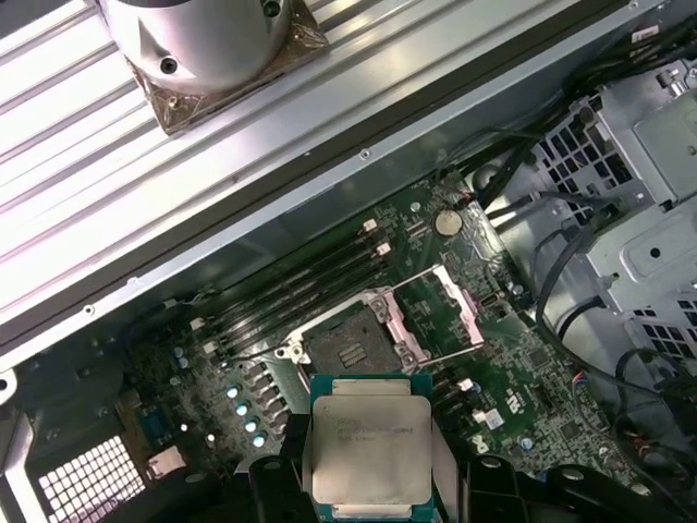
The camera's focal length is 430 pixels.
Question: Quick one: depth of the cpu cover at (441, 311), in cm?
Answer: About 33.0 cm.

Question: Quick one: depth of the spot at (468, 207), in cm?
Answer: About 33.5 cm.

Question: Quick one: depth of the spot at (59, 52), in cm?
Answer: About 37.9 cm.

Question: Quick one: depth of the spot at (391, 235), in cm?
Answer: About 33.6 cm.

Question: Quick one: depth of the spot at (111, 197), in cm?
Answer: About 36.8 cm.

Question: Quick one: depth of the spot at (395, 191), in cm?
Answer: About 33.5 cm.

